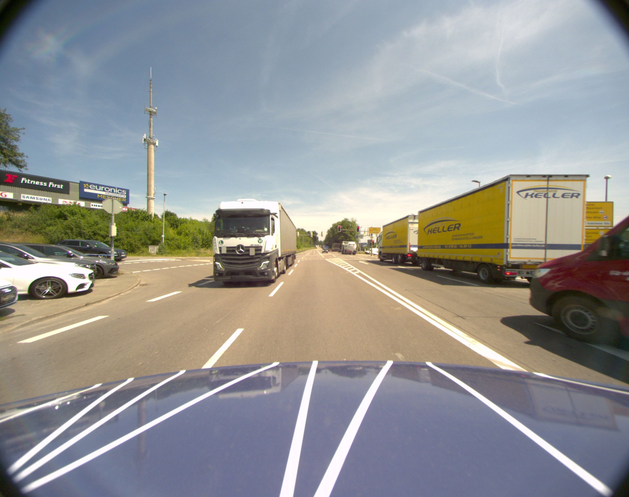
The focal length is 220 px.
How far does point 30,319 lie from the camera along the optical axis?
5.48 metres

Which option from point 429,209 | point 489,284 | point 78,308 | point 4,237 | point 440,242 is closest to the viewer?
point 78,308

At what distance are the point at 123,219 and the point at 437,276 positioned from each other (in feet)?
129

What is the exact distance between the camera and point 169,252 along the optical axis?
105 ft

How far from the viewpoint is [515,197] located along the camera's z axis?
24.6 ft

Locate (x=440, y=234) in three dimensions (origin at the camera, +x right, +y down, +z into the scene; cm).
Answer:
(694, -93, 1225)

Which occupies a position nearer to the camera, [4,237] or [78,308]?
[78,308]

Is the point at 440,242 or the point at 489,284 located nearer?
the point at 489,284

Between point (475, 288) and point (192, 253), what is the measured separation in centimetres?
3676

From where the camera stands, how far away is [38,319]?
5.42 m

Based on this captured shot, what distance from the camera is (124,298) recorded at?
813cm

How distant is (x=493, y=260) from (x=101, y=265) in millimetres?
17456

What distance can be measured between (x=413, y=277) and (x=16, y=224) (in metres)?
41.5

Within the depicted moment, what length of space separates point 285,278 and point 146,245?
28215 mm

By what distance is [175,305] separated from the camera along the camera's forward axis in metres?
6.88

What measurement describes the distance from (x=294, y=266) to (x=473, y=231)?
564 inches

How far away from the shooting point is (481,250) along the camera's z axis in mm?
9055

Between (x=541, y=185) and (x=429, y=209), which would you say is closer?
(x=541, y=185)

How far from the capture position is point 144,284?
36.9ft

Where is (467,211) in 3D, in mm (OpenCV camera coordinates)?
(6896, -1803, 10030)

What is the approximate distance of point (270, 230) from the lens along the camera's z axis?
9343mm

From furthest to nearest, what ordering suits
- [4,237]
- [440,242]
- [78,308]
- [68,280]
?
[4,237]
[440,242]
[68,280]
[78,308]

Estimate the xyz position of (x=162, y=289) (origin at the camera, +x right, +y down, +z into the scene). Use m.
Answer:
(-6.77, 1.71, 9.75)
